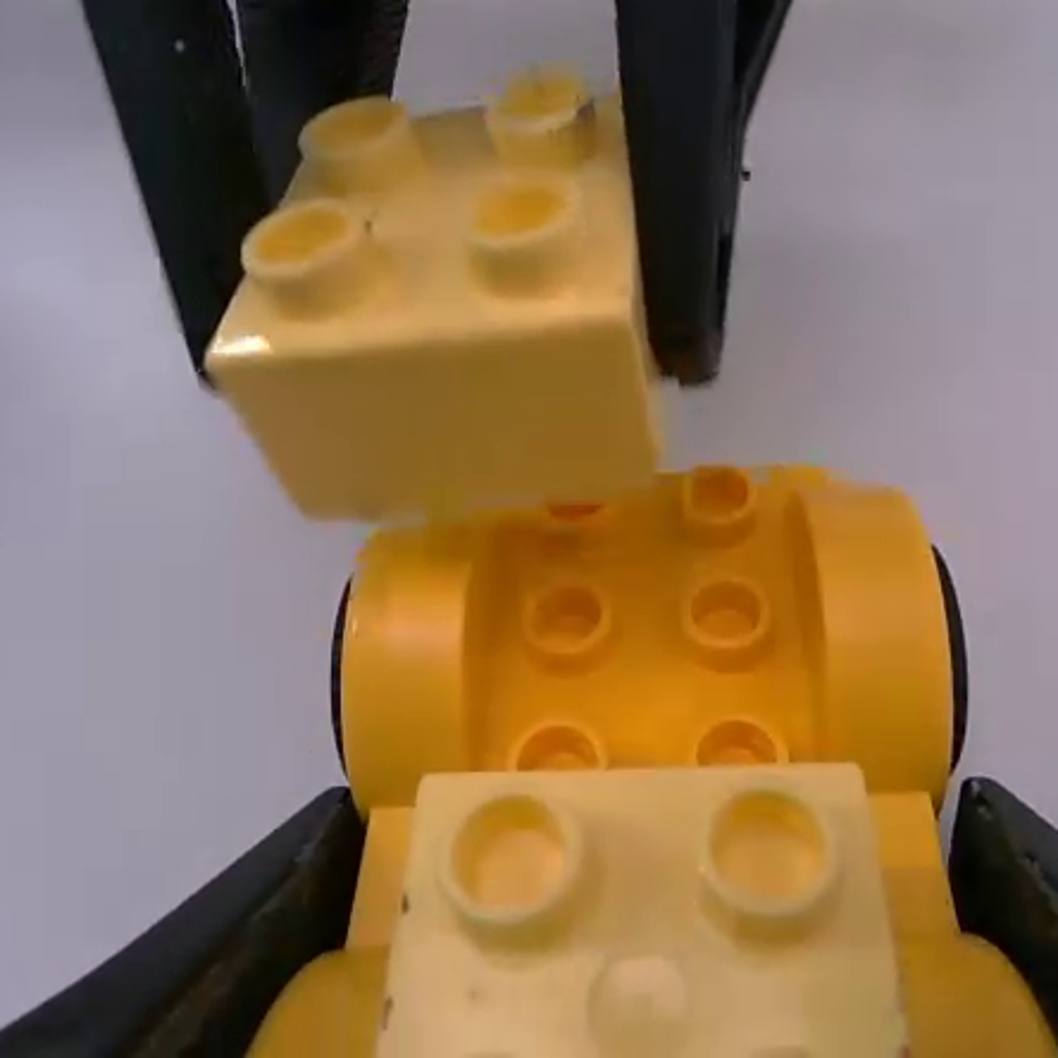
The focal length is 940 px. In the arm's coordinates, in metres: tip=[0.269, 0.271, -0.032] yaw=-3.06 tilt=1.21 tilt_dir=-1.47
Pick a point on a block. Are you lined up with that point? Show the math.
Block: pixel (430, 349)
Spot straight below the gripper: (665, 839)
Offset right in the picture ≈ -0.015 m
Offset up in the picture ≈ 0.017 m
Picture right, in the arm's axes = (cos(yaw), sin(yaw)) = (cos(-3.06), sin(-3.06)) = (-0.997, -0.082)
Picture up, in the arm's axes = (-sin(yaw), cos(yaw)) = (0.082, -0.997)
Move = offset right · picture right + offset up · picture up = -0.015 · (-0.997, -0.082) + 0.017 · (0.082, -0.997) = (0.016, -0.016) m
New position = tip + move = (0.269, 0.271) + (0.016, -0.016) = (0.285, 0.255) m
Distance to move = √(0.016² + (-0.016)²) = 0.023 m
Lined up (within 0.02 m)? 0.023 ≥ 0.02, so no
